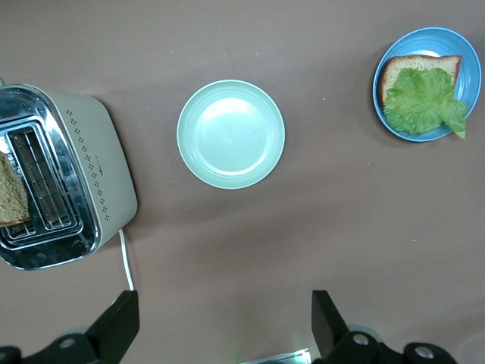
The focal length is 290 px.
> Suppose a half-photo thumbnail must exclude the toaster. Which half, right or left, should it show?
right
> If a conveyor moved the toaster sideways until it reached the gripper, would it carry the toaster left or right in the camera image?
right
